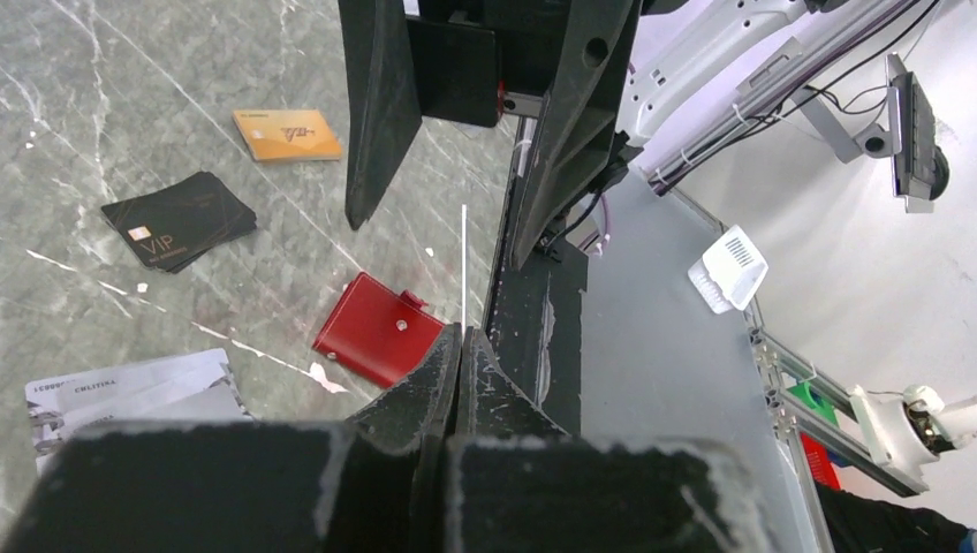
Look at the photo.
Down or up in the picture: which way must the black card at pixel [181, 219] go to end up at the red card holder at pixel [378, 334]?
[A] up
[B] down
[B]
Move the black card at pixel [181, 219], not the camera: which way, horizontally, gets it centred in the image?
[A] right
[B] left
[A]
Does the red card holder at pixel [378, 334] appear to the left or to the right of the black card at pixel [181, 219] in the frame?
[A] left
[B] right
[B]
